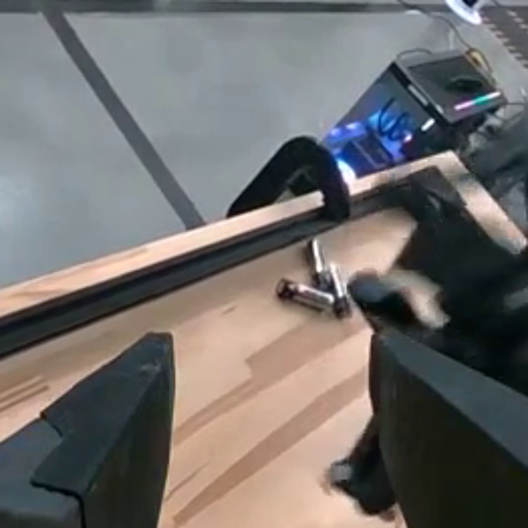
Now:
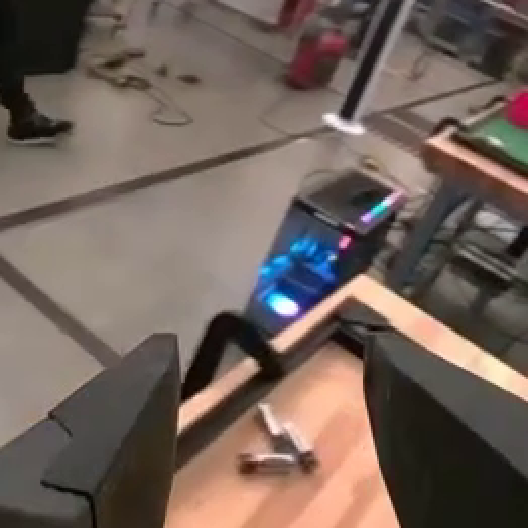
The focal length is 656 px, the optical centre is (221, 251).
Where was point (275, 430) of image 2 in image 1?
[320, 267]
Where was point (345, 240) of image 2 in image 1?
[429, 123]
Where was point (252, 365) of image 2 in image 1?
[317, 199]
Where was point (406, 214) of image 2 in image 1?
[494, 122]
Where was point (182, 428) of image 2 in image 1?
[232, 234]
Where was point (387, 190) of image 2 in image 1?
[489, 86]
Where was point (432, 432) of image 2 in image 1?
on the gripper
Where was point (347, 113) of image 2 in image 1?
out of view
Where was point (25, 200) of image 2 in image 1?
out of view
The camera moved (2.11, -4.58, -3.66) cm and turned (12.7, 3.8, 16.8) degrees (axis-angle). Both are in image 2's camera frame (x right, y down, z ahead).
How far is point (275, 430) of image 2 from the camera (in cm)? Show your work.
Match in image 1: (320, 267)
Lens distortion: small
With the camera's turn undone = (320, 267) rotated by (-12.7, -3.8, -16.8) degrees = (300, 389)
Parallax in y = 389 - 430 = -41 px
Pixels from centre = 389 - 251 = 138 px
Depth = (focal length * move down - pixels from centre * move ahead) / parallax = (656 * (-4.58) - 138 * (-3.66)) / (-41) = (-3004.48 - (-505.08)) / (-41) = -2499.4 / (-41) = 61.0 cm
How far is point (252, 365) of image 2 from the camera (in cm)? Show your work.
Match in image 1: (317, 199)
Lens distortion: small
With the camera's turn undone = (317, 199) rotated by (-12.7, -3.8, -16.8) degrees = (276, 324)
Parallax in y = 324 - 365 = -41 px
Pixels from centre = 324 - 251 = 73 px
Depth = (focal length * move down - pixels from centre * move ahead) / parallax = (656 * (-4.58) - 73 * (-3.66)) / (-41) = (-3004.48 - (-267.18)) / (-41) = -2737.3 / (-41) = 66.8 cm
